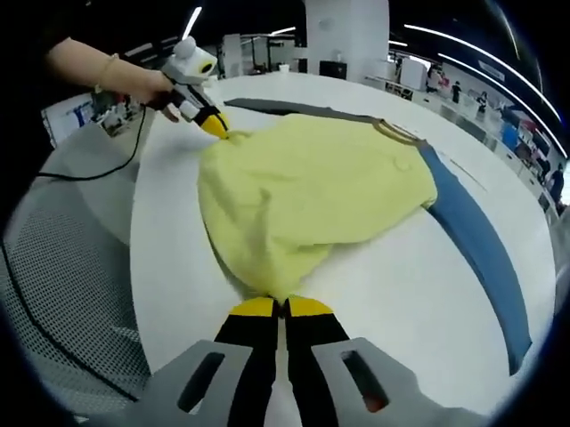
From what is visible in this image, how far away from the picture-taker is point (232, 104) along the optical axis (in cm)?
50.9

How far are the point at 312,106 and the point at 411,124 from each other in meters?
0.29

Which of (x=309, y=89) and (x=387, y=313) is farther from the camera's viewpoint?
(x=309, y=89)

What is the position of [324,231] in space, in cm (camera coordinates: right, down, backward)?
(3.8, 1.5, -16.0)

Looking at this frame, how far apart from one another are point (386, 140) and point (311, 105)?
0.855 feet

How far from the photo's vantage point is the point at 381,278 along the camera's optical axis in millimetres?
132

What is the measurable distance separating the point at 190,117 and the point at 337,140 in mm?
247

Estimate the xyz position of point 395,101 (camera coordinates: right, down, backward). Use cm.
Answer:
(51.2, -50.2, -61.6)

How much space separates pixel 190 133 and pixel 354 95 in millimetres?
625

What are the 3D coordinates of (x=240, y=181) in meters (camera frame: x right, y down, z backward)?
(-0.046, -0.037, -0.211)

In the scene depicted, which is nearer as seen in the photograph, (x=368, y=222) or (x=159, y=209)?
(x=368, y=222)

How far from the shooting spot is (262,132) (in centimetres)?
30.5

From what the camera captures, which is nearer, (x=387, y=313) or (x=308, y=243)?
(x=387, y=313)

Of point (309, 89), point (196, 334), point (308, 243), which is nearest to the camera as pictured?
point (196, 334)

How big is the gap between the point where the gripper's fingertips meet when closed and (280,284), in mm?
14

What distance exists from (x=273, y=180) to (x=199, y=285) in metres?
0.14

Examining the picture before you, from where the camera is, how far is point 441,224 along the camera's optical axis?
0.16 metres

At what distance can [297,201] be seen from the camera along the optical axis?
0.624 ft

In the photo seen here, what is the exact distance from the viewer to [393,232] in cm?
16.2

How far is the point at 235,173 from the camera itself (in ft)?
0.73

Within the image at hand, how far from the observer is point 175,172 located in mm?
257

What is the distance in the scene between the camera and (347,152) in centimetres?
26.0

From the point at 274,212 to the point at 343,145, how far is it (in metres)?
0.18

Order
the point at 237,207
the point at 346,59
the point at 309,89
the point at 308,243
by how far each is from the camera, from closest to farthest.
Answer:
the point at 308,243, the point at 237,207, the point at 309,89, the point at 346,59

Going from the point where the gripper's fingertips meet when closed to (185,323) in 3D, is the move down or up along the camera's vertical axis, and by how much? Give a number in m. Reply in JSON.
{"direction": "down", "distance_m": 0.029}

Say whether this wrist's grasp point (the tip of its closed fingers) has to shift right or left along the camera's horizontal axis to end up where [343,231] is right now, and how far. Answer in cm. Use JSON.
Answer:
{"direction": "right", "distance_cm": 4.4}

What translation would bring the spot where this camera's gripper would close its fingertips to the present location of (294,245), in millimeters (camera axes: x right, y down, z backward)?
(-1, -30, -25)
